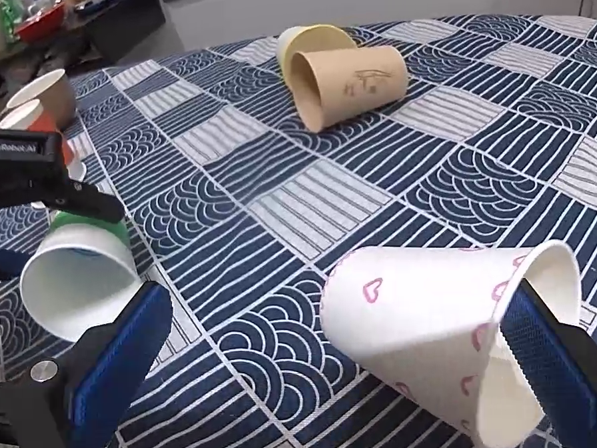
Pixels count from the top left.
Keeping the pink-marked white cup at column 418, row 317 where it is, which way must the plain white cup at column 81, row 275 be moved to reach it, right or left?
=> right
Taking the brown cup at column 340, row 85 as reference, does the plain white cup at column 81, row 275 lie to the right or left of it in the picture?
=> left
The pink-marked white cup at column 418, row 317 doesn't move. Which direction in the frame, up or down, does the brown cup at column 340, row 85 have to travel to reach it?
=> down
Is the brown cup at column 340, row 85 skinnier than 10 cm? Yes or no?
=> yes
